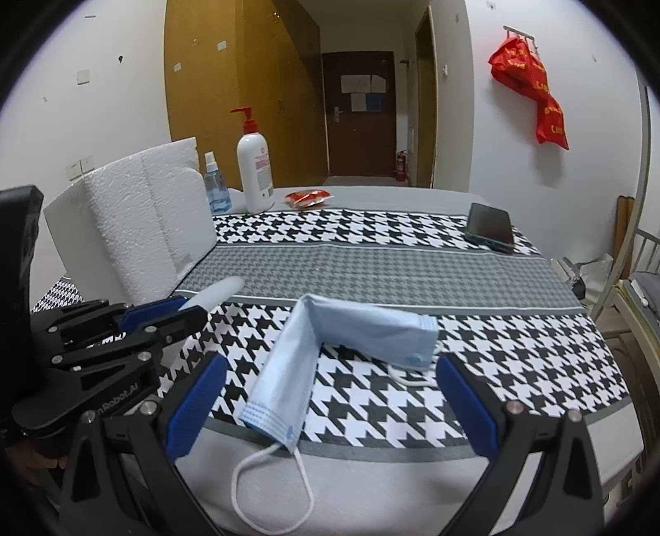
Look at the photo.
Q1. closest to cam between the point at (277, 123) and the point at (219, 197)?
A1. The point at (219, 197).

Q2. Estimate the camera's range to the point at (493, 196). Use cm.
A2. 111.9 cm.

Q3. Is the point at (500, 294) in front of the point at (406, 259), as seen from the camera? Write 1 for yes and 0 for no.
A3. 1

Q4. What's the distance to the point at (170, 147) from the camera position? Use cm.
A4. 21.7 cm.

Q5. How far away from the viewer does the point at (376, 159) sit? Use cm.
A5. 351.8 cm.

Q6. For the log: distance between the point at (500, 294) and the point at (170, 147)? Use cm.
A6. 39.7 cm.

Q7. Next, the distance between the point at (277, 123) and the point at (376, 159). Use cm.
A7. 220.4 cm.

